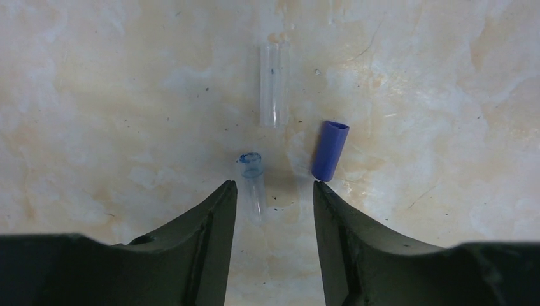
[INFO] the blue cap at (334, 132) side relative to gripper (left/right): right
